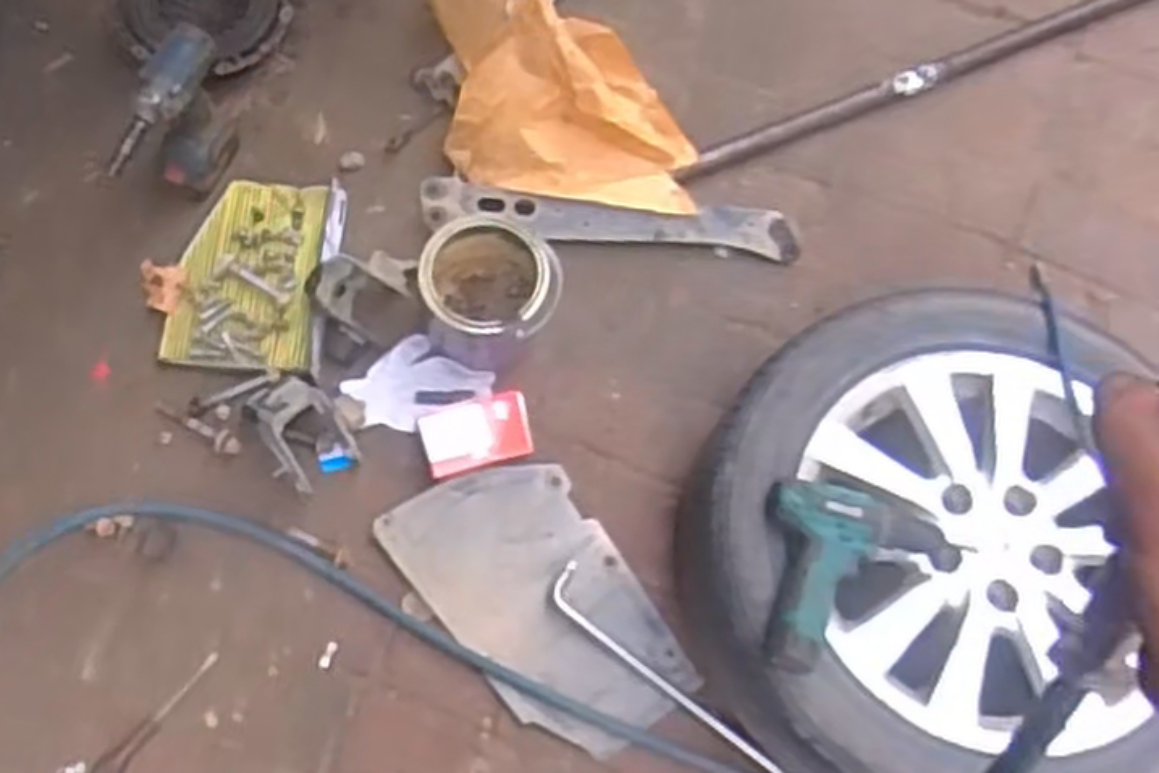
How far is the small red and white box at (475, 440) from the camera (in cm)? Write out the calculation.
Edges: (422, 448), (529, 419)
Physical size ~ 13.2 cm
Apparent size = sqrt((529 - 422)**2 + (448 - 419)**2) = 111 px
Focal length ~ 1190 px
Distance from the camera = focal length * physical size / apparent size = 1190 * 13.2 / 111 = 141.5 cm
